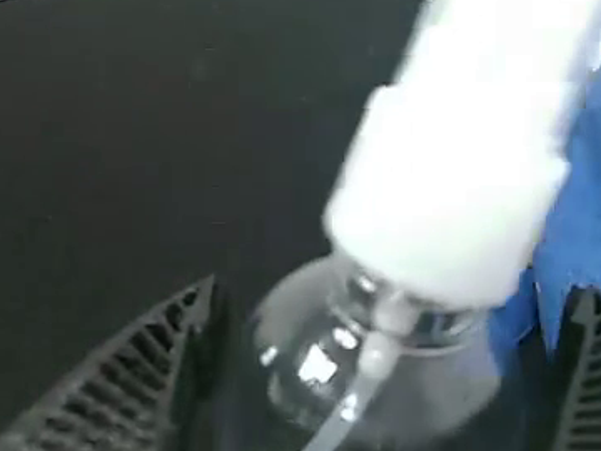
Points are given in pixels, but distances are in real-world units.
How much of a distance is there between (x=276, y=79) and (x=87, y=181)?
95 millimetres

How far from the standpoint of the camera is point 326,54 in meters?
0.339

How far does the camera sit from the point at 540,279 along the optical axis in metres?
0.218

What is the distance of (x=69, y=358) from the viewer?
216mm

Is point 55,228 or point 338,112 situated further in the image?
point 338,112

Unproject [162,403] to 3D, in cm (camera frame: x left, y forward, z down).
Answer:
(1.8, 9.9, 2.3)

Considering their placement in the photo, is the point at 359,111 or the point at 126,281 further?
the point at 359,111

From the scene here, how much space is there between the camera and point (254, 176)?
0.918ft

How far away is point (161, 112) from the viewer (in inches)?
12.06

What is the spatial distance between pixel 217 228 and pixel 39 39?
0.487 feet

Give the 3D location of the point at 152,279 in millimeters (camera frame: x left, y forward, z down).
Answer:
(46, 239, 17)

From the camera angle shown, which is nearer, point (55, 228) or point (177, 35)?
point (55, 228)

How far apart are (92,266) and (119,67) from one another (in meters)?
0.118

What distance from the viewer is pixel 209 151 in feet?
0.951

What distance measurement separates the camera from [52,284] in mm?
238

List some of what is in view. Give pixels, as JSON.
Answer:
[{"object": "clear bottle", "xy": [368, 441]}]

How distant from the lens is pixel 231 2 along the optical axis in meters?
0.372

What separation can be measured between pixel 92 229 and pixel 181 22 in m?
0.140
